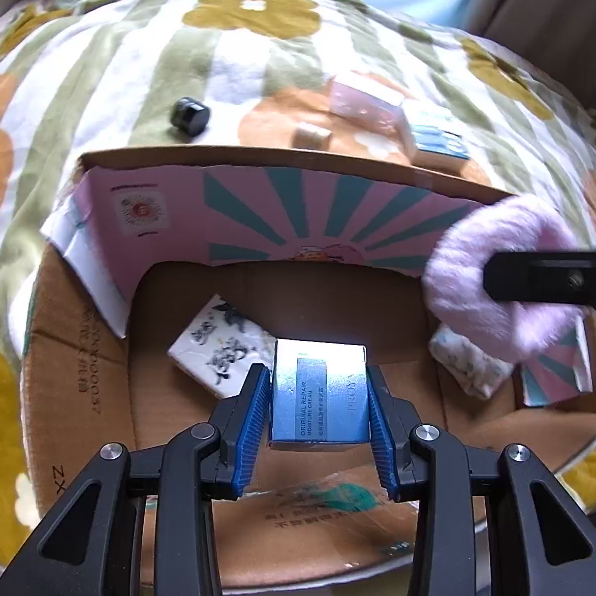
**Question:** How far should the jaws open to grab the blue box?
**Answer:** The width of the blue box is 3.4 centimetres.

